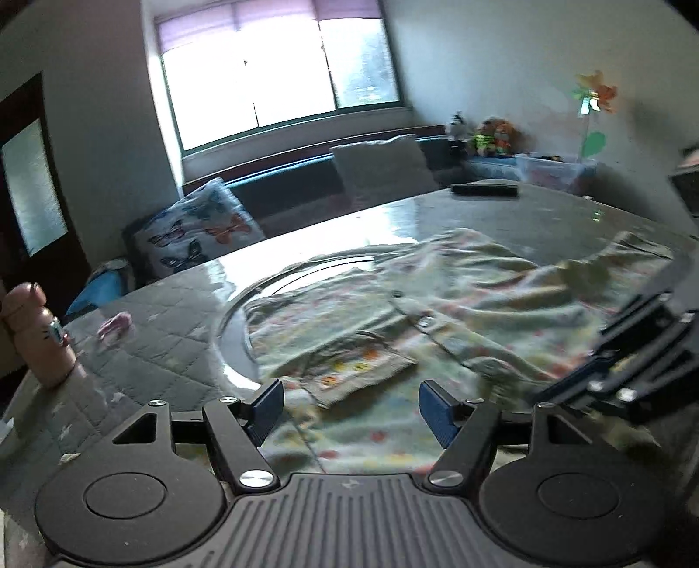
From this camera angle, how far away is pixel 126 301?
21.06 inches

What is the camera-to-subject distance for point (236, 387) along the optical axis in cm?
27.1

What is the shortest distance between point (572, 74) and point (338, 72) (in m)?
2.02

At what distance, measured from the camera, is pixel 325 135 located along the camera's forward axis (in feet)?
8.08

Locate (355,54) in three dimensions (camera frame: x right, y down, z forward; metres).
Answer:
(0.029, -2.329, 2.326)

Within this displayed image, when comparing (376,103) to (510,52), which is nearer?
(510,52)

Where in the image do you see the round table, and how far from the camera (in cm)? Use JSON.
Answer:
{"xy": [437, 214], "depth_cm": 58.7}

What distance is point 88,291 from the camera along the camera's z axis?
3.704 ft

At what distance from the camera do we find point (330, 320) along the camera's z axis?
337mm

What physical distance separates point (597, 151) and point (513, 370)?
1.61 metres

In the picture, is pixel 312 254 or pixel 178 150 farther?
pixel 178 150

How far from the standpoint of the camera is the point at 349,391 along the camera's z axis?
0.23 metres

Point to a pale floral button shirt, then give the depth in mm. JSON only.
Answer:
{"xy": [459, 306], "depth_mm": 304}

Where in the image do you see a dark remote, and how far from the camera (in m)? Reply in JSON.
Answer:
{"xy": [485, 188], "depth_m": 0.666}

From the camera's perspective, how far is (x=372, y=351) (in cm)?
28.0

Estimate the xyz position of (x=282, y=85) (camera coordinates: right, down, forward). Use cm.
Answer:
(-60.6, -189.7, 226.8)

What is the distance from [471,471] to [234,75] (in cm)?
300.1

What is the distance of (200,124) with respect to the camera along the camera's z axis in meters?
2.17

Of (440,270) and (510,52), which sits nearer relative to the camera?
(440,270)

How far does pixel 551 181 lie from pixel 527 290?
5.029 feet

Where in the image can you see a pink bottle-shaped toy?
(35, 332)

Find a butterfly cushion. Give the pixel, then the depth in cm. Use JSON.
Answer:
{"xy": [197, 236], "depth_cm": 149.7}
